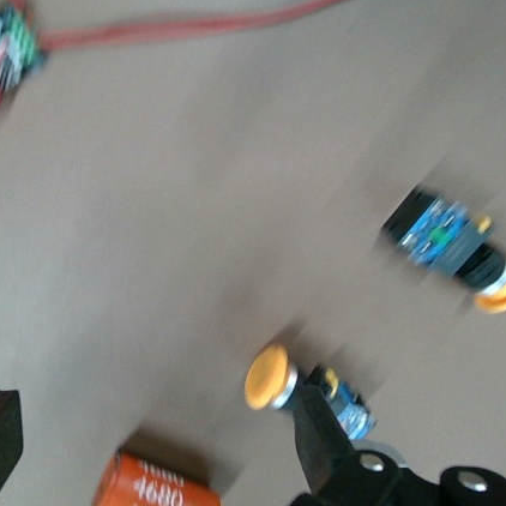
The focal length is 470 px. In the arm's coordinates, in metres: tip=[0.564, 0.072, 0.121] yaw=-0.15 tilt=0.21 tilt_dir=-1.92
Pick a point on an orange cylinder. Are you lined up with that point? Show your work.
Orange cylinder: pixel (132, 482)
Going straight down, the gripper lands at: (182, 262)
Gap right in the image ≈ -0.036 m
Gap up in the image ≈ -0.144 m
Image right, in the arm's axes = (cos(yaw), sin(yaw)) = (cos(-0.15), sin(-0.15)) = (0.989, -0.149)
Image up, in the arm's axes = (-sin(yaw), cos(yaw)) = (0.149, 0.989)
Move = gap right × image right + gap up × image up = -0.036 × (0.989, -0.149) + (-0.144) × (0.149, 0.989) = (-0.057, -0.137) m
Target = tip + move = (0.564, 0.072) + (-0.057, -0.137) = (0.507, -0.065) m
Length of the move = √((-0.057)² + (-0.137)²) = 0.148 m
Lined up (within 0.02 m)? 0.148 ≥ 0.02, so no
